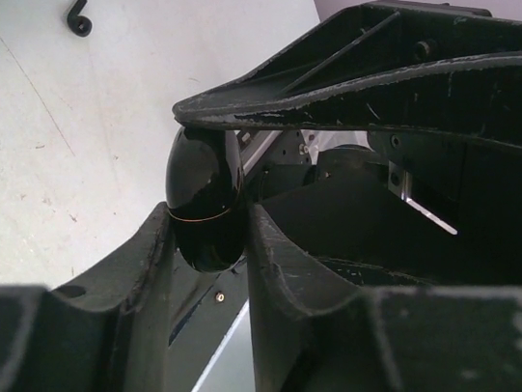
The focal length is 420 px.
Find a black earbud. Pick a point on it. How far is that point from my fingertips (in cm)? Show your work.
Where the fingertips would meet: at (213, 210), depth ≈ 14.9 cm
Black earbud: at (79, 24), depth ≈ 30.4 cm
Ahead = object depth − fingertip depth = 30.4 − 14.9 = 15.5 cm
Right of the fingertips ≈ -10.1 cm
Down from the fingertips ≈ -11.8 cm
Distance = √(ahead² + right² + down²) = √(15.5² + (-10.1)² + (-11.8)²) = 21.9 cm
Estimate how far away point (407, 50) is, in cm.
12.9
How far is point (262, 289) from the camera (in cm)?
9.8
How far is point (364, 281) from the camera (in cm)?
13.1
